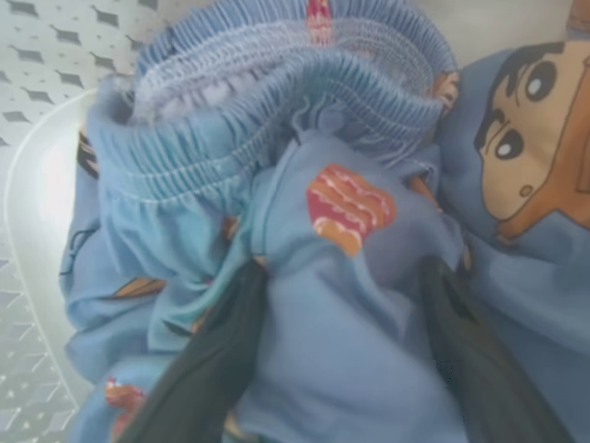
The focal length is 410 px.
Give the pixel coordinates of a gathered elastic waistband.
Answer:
(273, 65)

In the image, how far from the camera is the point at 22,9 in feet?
0.412

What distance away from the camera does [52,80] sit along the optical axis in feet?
0.495

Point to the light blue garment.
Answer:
(340, 356)

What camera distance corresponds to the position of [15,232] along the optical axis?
0.193 meters

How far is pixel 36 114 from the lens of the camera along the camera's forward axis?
164 mm

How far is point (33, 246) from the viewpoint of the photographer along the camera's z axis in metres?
0.198

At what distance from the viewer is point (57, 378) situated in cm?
19.7

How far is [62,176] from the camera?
0.647 ft

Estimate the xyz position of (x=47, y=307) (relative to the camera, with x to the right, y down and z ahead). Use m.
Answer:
(-0.111, 0.039, 0.201)

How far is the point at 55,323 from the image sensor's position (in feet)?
0.661

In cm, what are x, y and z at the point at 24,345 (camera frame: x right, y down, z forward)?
(-11.5, 5.4, 19.0)

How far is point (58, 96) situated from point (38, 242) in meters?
0.073
